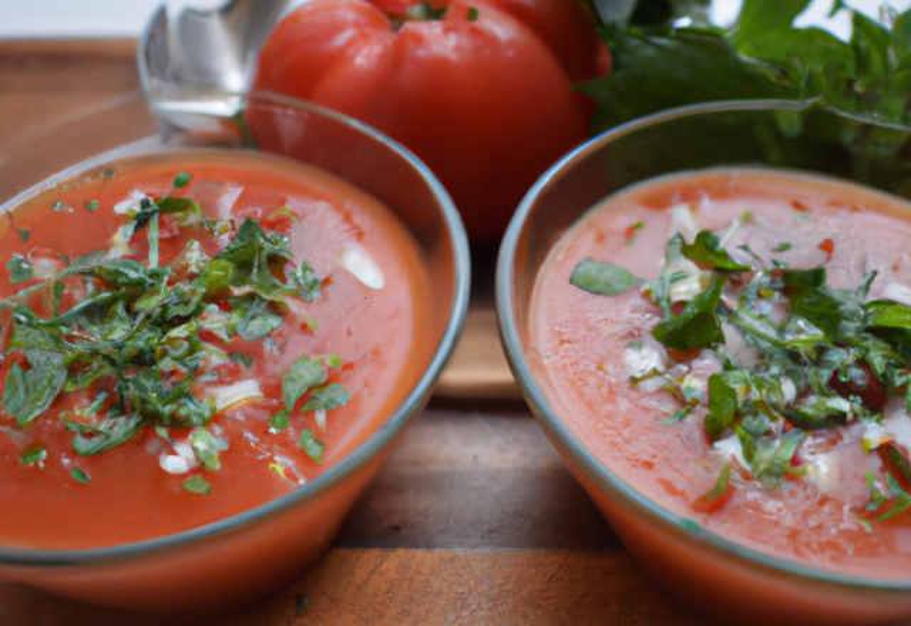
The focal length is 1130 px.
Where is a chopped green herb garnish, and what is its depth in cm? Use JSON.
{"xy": [602, 278], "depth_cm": 24.2}
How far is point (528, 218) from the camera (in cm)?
24.5
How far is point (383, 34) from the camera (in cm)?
29.3
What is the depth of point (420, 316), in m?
0.240
